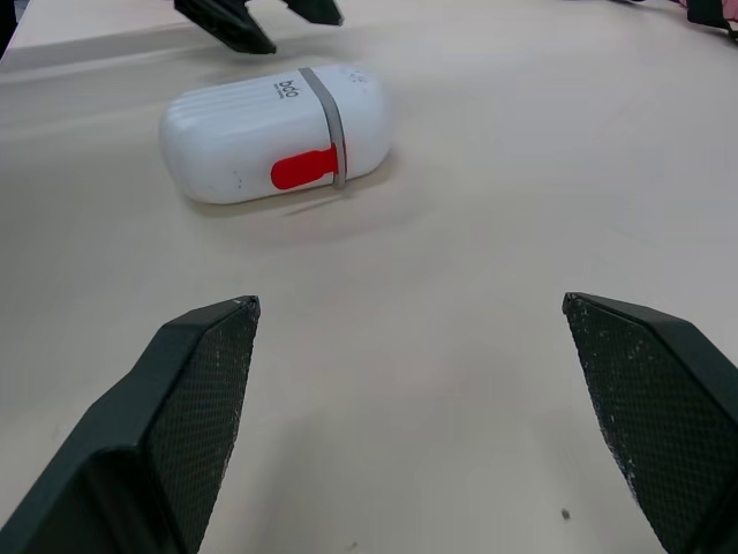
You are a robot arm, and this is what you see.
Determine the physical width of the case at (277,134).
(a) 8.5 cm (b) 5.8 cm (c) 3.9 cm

(b) 5.8 cm

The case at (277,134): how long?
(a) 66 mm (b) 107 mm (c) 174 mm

(b) 107 mm

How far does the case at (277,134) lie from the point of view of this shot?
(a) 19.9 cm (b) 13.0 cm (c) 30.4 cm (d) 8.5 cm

(a) 19.9 cm

